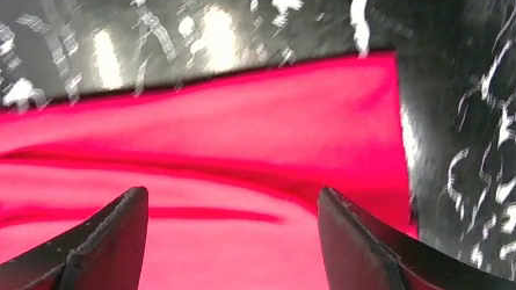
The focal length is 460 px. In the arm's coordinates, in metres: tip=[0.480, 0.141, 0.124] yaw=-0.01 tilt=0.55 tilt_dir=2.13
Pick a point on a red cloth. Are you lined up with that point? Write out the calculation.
Red cloth: at (233, 156)
Spot straight below the gripper: (297, 93)
Error right in the picture: about -0.037 m
Error up in the picture: about -0.042 m
Picture right, in the arm's axes = (cos(yaw), sin(yaw)) = (cos(-0.01), sin(-0.01)) = (1.000, -0.010)
Picture up, in the arm's axes = (-sin(yaw), cos(yaw)) = (0.010, 1.000)
Move = error right * picture right + error up * picture up = -0.037 * (1.000, -0.010) + (-0.042) * (0.010, 1.000) = (-0.037, -0.042) m
Target = tip + move = (0.480, 0.141) + (-0.037, -0.042) = (0.443, 0.099) m
Length of the move = sqrt((-0.037)^2 + (-0.042)^2) = 0.056 m
Lined up (within 0.02 m)? 0.056 >= 0.02, so no
